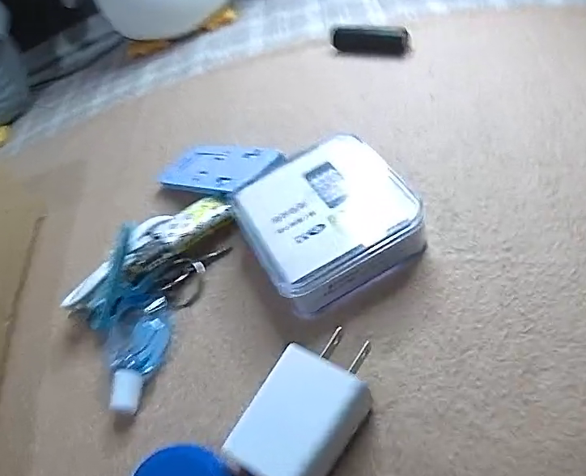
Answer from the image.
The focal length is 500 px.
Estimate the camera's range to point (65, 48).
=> 20.1in from the camera.
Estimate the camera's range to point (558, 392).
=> 6.4in from the camera.
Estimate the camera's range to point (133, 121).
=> 14.3in from the camera.
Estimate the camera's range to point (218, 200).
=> 10.0in from the camera.
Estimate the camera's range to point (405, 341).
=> 7.6in from the camera.
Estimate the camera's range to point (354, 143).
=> 9.2in from the camera.
